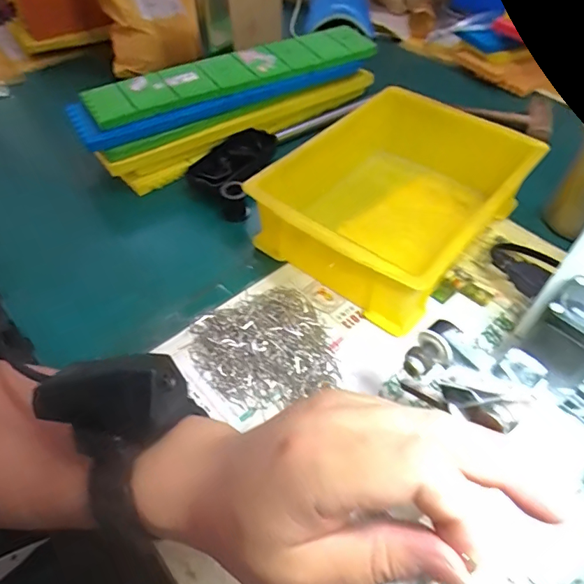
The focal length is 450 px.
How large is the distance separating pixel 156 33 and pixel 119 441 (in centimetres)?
56.2

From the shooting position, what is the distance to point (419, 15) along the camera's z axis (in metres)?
0.745

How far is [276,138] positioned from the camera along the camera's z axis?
0.523 meters

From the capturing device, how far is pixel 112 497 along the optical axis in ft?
0.714

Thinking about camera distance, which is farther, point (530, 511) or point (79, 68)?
point (79, 68)

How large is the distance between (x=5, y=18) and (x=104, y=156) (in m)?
0.497

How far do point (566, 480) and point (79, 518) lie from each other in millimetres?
273

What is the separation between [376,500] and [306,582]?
4.4 cm

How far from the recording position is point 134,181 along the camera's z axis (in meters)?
0.470

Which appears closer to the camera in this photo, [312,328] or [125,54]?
[312,328]

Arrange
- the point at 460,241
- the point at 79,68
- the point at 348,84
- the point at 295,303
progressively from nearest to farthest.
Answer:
the point at 460,241
the point at 295,303
the point at 348,84
the point at 79,68

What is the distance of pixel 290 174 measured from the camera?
0.416m

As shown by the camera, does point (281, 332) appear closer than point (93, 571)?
Yes

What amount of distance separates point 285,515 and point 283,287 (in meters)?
0.260

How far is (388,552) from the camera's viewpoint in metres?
0.160

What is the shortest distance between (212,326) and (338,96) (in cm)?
37.3

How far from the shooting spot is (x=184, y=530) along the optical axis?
0.682 feet

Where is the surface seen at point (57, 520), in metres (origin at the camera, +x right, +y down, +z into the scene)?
(-0.127, 0.124, 0.244)

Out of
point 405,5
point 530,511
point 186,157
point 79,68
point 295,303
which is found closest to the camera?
point 530,511

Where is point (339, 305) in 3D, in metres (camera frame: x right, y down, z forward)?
(0.041, 0.012, 0.397)

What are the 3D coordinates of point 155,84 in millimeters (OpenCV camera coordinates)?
(-144, -219, 476)

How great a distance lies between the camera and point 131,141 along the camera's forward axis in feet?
1.489

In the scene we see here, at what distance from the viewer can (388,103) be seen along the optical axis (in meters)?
0.465
